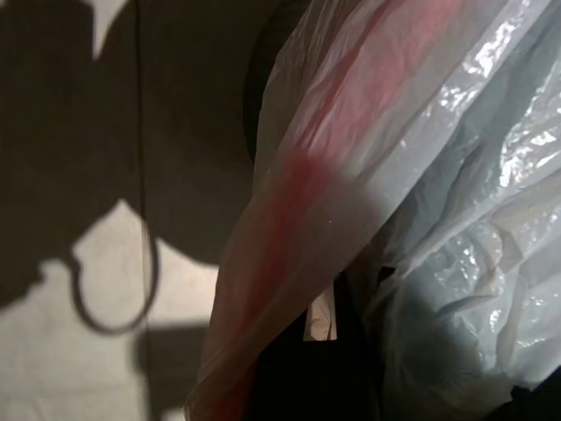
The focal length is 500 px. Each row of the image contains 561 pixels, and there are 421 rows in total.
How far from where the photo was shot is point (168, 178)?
42.7 cm

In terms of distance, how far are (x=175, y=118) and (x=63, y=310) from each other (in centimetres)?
18.4

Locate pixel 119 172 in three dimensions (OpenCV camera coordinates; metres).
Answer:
(-0.128, -0.031, 0.416)

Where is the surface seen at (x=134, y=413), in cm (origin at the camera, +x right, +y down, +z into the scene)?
(-13.0, 18.3, 46.6)

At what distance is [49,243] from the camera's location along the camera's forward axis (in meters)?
0.418

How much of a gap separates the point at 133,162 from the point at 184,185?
0.043 meters

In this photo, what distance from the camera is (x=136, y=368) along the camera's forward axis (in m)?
0.457

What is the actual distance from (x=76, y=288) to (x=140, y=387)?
10.8cm

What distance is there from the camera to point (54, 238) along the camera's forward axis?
1.372 feet

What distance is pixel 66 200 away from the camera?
0.413 metres

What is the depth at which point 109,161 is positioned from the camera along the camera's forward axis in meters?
0.413

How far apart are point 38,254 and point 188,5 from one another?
9.06 inches

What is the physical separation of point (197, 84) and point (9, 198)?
6.63 inches

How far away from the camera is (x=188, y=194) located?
1.422 ft

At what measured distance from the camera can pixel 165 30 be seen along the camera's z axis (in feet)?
1.299

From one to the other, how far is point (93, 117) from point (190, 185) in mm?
91

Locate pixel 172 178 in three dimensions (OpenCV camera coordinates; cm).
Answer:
(-8.8, -2.7, 42.7)

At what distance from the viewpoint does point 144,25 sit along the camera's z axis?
39.2 centimetres
